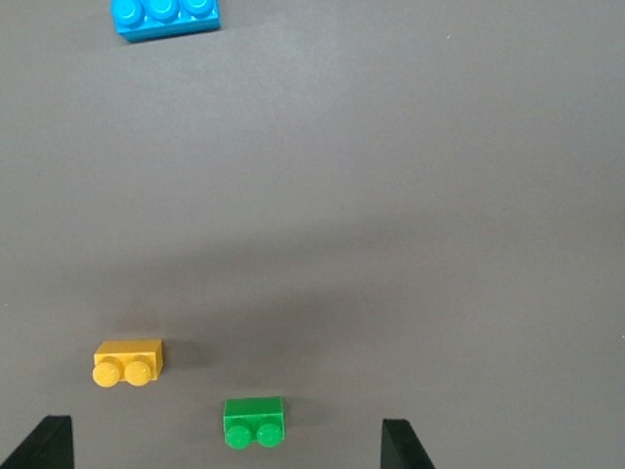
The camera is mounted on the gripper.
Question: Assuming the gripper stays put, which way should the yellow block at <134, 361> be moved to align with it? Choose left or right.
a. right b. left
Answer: a.

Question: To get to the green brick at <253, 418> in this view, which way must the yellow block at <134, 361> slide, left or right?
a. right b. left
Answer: a.

